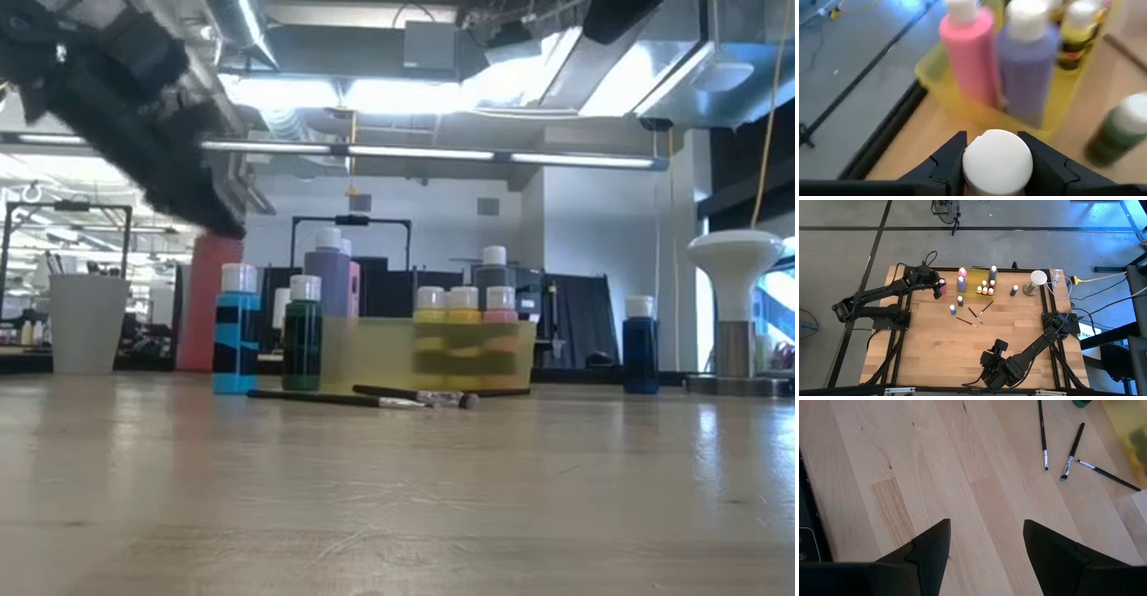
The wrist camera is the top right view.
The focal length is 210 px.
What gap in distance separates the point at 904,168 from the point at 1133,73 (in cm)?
33.8

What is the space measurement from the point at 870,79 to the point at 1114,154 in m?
1.703

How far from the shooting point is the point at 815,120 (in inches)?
56.28

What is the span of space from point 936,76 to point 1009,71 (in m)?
0.159

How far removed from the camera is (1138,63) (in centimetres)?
30.0

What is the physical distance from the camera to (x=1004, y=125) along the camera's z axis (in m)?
0.227

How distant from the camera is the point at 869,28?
80.86 inches

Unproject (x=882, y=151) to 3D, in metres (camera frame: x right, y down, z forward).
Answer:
(-0.122, 0.073, 0.275)

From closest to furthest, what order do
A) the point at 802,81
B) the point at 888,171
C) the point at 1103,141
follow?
the point at 1103,141, the point at 888,171, the point at 802,81

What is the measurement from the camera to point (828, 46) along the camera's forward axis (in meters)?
1.966

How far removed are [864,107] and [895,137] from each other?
4.347 ft

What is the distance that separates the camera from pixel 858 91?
60.95 inches

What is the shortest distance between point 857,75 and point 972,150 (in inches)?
72.44

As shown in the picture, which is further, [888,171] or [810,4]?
[810,4]

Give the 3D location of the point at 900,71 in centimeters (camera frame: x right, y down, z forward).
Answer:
(-56.0, -20.3, 161.1)

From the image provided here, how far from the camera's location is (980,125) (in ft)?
0.915

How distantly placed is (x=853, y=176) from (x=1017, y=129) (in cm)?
20.9

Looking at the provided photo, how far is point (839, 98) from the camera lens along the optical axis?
1.534m

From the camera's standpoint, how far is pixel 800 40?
2.111 meters

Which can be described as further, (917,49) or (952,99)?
(917,49)

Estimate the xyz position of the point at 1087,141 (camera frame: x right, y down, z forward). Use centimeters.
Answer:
(13.6, 5.1, 24.5)

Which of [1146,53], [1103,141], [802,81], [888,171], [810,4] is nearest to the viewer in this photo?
[1103,141]

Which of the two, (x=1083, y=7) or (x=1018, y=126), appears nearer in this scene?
(x=1018, y=126)
